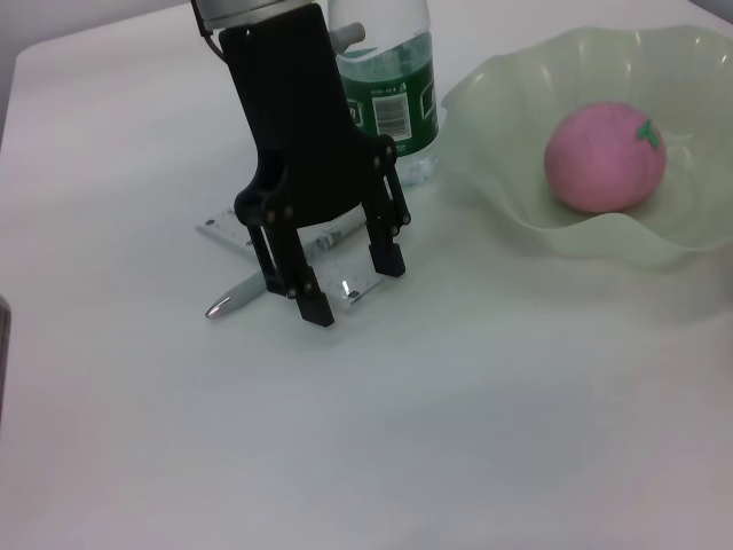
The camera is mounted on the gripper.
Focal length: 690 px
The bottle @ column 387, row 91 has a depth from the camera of 0.408 m.
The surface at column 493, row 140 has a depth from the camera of 0.448 m.
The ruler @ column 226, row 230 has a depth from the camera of 0.452 m.
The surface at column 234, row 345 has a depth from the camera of 0.379 m.
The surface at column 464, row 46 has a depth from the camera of 0.598 m.
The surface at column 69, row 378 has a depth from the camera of 0.378 m.
